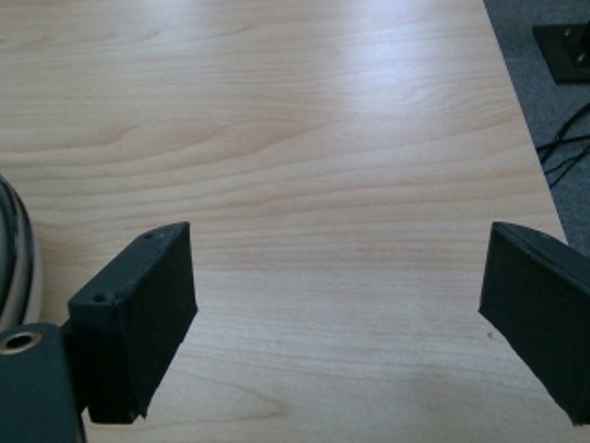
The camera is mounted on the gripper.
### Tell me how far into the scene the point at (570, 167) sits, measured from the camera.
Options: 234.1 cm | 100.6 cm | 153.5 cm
100.6 cm

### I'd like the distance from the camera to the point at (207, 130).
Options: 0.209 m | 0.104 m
0.209 m

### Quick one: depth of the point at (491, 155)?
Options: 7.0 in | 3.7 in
7.0 in

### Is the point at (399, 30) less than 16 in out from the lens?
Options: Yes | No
Yes

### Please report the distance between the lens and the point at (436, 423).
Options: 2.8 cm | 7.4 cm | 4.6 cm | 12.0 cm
12.0 cm

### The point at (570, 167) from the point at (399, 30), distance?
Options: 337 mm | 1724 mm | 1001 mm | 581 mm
1001 mm

